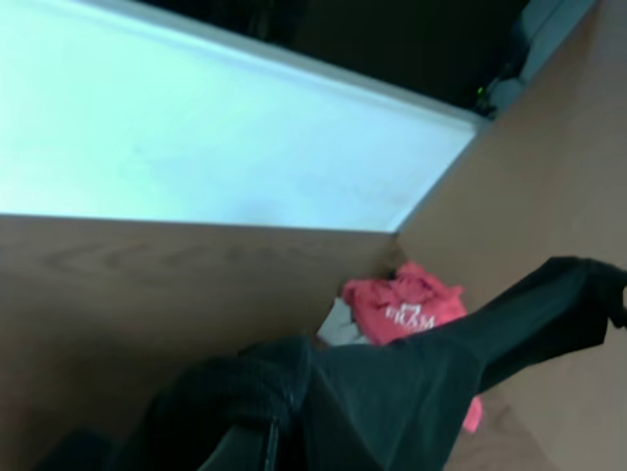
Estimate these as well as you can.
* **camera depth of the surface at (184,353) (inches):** 25.9
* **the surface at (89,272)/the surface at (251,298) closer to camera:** surface at (89,272)
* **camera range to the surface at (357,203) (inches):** 42.3
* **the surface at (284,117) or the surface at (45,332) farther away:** surface at (284,117)
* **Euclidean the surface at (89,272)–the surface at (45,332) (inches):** 5.0
